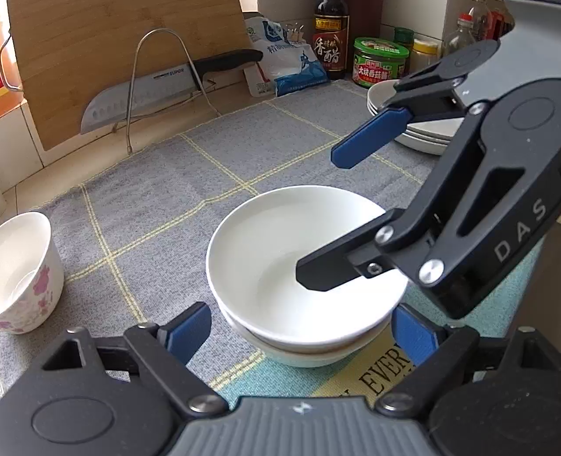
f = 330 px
Operator: Guess how far the surface at column 188, row 188 is from the lens. In cm, please.
Robot: 32.9 cm or so.
Operator: What's farther from the viewpoint: the surface at column 520, row 165 or the surface at column 294, row 167?
Robot: The surface at column 294, row 167 is further away.
Operator: Which of these two is further from the camera: the surface at column 379, row 176, the surface at column 534, row 8?
Robot: Farther: the surface at column 379, row 176
Operator: Guess how far the surface at column 147, row 233 is from the lens. In cm, please.
Robot: It's 28.8 cm away.
Operator: From where this photo was taken, how far away is the surface at column 232, row 268, in cm?
Robot: It's 17.8 cm away.
Operator: If I drew a straight line from the surface at column 147, row 233 to the surface at column 232, row 268, how long would it be, in cm?
Robot: My estimate is 14.9 cm.
